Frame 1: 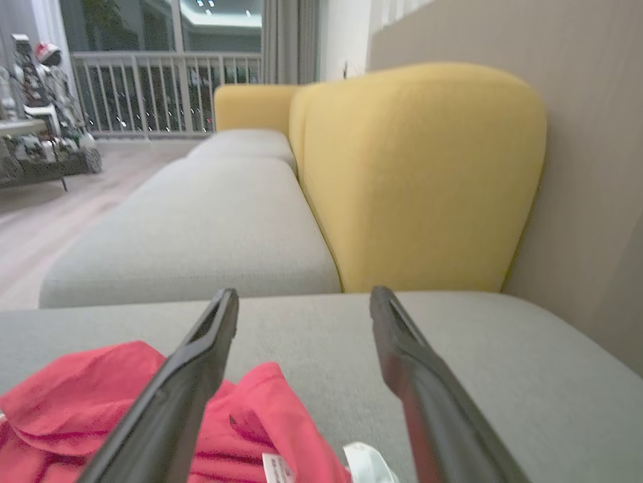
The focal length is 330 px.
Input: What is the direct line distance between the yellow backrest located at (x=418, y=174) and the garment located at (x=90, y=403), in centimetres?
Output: Roughly 51.4 cm.
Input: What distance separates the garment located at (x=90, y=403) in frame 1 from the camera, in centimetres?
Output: Roughly 21.7 cm.
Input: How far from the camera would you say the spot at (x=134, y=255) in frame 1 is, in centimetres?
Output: Roughly 59.3 cm.
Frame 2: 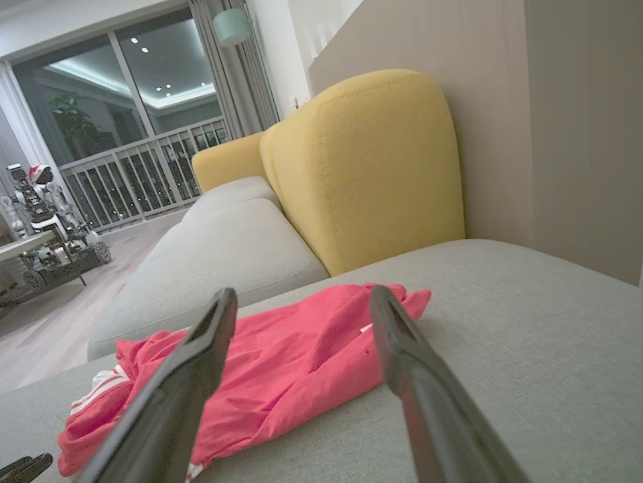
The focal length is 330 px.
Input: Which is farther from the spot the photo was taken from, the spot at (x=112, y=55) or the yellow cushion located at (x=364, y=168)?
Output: The spot at (x=112, y=55).
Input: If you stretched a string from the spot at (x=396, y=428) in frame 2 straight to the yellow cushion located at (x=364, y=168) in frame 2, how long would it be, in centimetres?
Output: Roughly 49.5 cm.
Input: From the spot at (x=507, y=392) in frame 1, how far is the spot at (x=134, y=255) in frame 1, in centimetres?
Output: Roughly 60.9 cm.
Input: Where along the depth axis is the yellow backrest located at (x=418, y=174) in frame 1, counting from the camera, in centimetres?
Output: Roughly 55.0 cm.
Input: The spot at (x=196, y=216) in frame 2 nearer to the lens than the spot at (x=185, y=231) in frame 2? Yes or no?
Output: No.
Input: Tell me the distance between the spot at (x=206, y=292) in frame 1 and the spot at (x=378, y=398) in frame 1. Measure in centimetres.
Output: Roughly 38.5 cm.
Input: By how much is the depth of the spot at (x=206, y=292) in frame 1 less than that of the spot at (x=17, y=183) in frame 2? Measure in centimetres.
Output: 184.4 cm.
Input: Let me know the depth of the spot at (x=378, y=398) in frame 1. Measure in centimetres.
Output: Roughly 29.3 cm.
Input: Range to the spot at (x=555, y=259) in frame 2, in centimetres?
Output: Roughly 48.3 cm.
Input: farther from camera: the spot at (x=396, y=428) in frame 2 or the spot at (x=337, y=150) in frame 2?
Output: The spot at (x=337, y=150) in frame 2.
